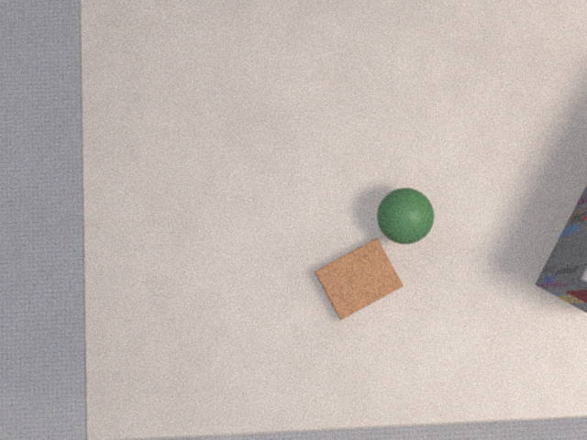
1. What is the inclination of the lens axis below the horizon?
83°.
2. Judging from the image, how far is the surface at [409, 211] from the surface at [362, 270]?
6.2 centimetres.
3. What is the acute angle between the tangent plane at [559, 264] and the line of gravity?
0°.
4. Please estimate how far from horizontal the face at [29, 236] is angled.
0°.
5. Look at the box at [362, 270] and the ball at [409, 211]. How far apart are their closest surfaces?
0.7 centimetres.
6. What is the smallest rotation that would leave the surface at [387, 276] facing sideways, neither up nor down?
90°.
